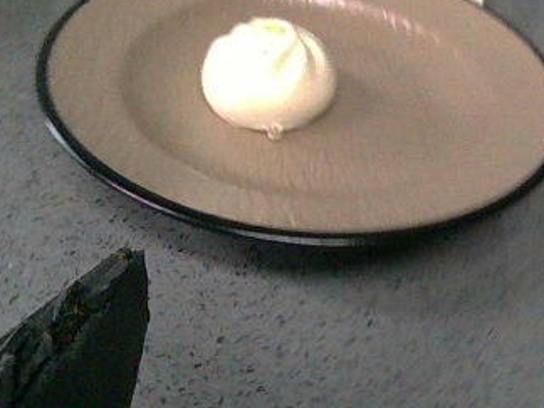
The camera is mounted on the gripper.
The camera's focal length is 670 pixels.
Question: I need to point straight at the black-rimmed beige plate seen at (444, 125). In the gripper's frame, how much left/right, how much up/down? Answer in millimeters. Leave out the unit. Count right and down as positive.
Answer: (32, 83)

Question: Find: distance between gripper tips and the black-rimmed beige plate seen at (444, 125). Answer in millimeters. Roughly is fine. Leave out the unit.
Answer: 205

